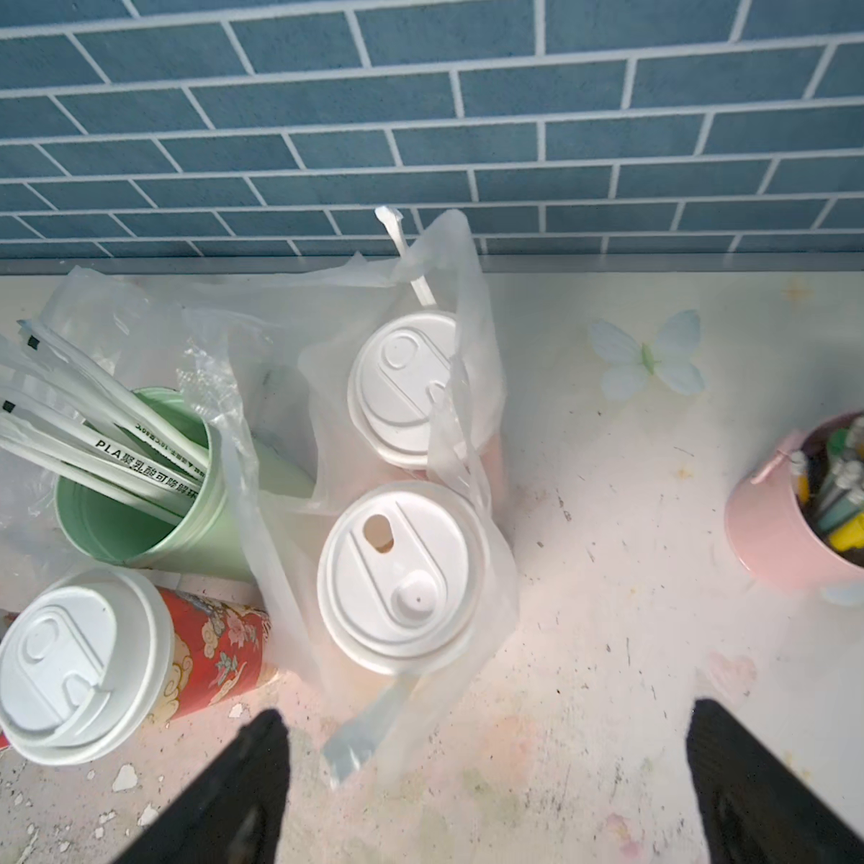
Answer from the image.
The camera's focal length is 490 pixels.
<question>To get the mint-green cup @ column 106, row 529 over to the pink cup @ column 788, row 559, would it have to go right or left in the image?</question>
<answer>Right</answer>
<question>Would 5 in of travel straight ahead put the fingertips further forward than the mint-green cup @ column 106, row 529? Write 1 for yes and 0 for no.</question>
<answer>0</answer>
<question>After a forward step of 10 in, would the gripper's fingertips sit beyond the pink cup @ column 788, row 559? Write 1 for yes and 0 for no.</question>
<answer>1</answer>
